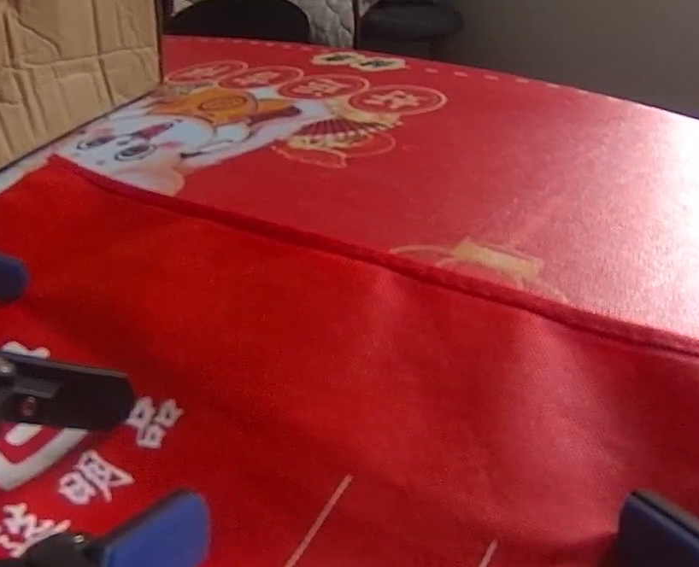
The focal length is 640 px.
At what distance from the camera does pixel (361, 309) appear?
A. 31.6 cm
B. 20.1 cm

B

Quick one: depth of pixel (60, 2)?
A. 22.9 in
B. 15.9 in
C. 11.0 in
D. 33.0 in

B

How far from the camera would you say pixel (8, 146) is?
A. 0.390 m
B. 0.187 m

A

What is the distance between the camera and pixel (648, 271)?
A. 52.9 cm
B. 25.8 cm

B

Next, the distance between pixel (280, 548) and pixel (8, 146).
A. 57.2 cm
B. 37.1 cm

B

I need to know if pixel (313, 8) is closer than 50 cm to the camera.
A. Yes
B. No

B

